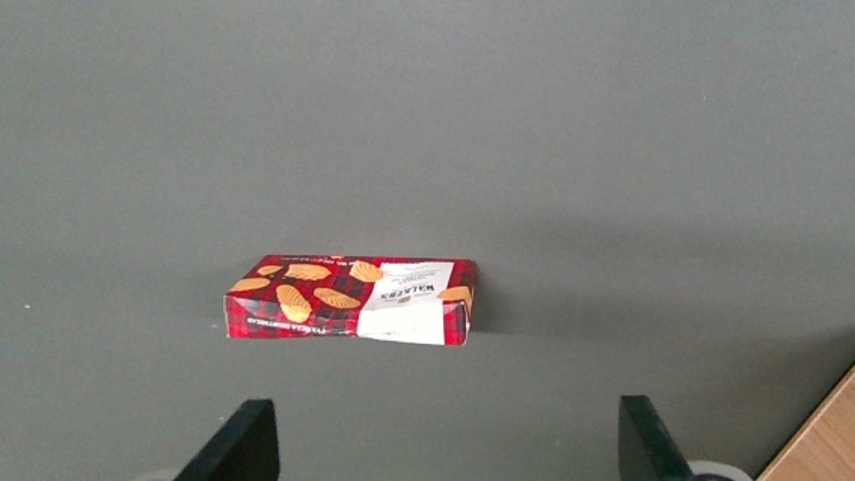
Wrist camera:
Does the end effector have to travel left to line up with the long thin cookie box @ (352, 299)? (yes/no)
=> Yes.
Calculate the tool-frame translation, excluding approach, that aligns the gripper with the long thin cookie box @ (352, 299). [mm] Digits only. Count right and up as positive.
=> (-110, -86)
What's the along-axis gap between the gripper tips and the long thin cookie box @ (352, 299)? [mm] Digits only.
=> 367
